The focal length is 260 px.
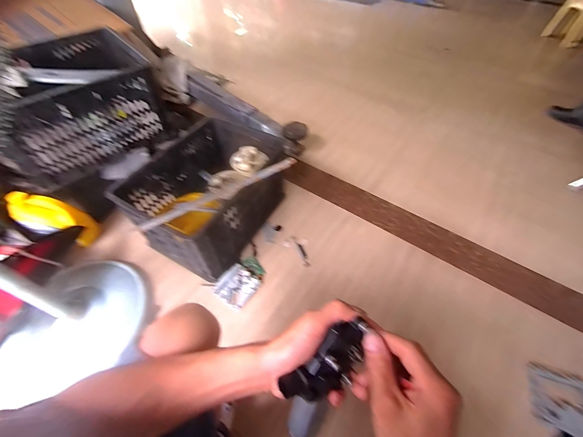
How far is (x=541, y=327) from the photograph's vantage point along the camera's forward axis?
79.1 cm

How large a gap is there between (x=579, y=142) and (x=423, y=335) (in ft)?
4.161

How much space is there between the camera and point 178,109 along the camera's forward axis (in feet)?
4.796

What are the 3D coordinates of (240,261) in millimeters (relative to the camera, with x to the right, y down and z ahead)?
(-176, 151, 914)

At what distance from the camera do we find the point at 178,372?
0.295m

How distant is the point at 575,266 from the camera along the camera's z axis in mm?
842

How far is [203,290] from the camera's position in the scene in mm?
853

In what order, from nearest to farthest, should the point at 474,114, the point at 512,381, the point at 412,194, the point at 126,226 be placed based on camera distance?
the point at 512,381 → the point at 126,226 → the point at 412,194 → the point at 474,114

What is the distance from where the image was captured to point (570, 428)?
23.68 inches

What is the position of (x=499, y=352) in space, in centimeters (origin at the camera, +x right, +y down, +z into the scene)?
(58.0, 37.4, 73.5)

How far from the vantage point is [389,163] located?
1.254 meters

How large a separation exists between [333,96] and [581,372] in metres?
1.595

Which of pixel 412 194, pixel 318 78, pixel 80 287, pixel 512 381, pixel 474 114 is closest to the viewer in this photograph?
pixel 512 381

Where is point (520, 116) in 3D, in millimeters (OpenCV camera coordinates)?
(1337, -595, 1537)

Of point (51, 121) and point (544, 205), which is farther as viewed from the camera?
point (544, 205)

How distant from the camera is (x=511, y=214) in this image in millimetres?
1037

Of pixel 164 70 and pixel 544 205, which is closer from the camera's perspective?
pixel 544 205

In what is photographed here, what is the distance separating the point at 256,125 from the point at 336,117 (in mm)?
474

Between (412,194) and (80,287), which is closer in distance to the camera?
(80,287)

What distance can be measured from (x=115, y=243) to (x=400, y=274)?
1.038 metres

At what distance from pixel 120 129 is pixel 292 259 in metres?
0.752

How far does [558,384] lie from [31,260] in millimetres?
1413

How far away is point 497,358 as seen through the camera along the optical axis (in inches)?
29.00
